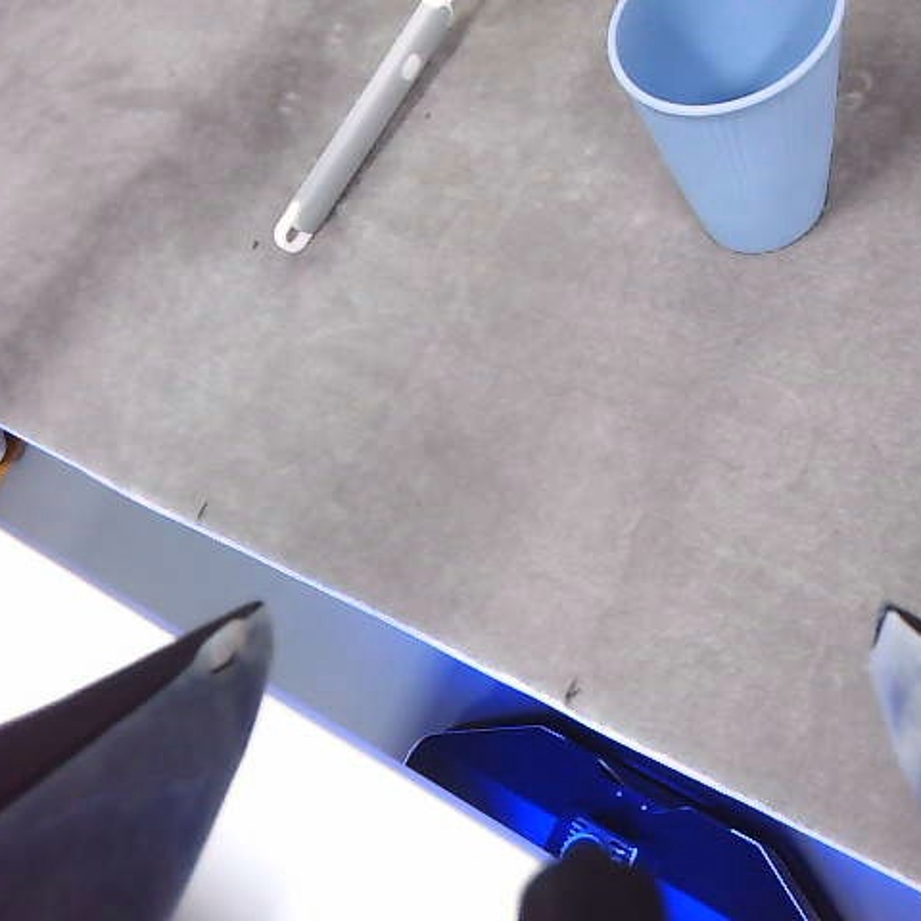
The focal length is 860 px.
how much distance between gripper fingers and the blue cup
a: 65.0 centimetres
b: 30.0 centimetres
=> b
